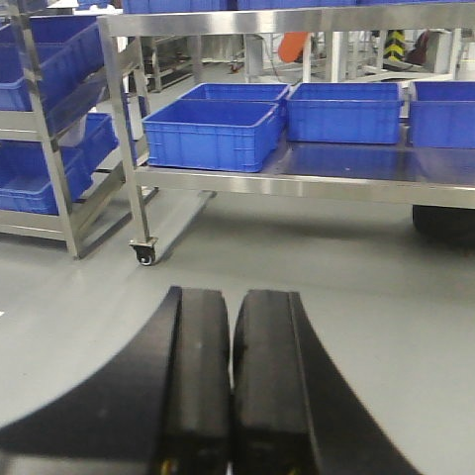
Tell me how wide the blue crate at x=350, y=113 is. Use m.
It's about 0.378 meters across.
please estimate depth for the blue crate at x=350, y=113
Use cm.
Estimated at 172.4 centimeters.
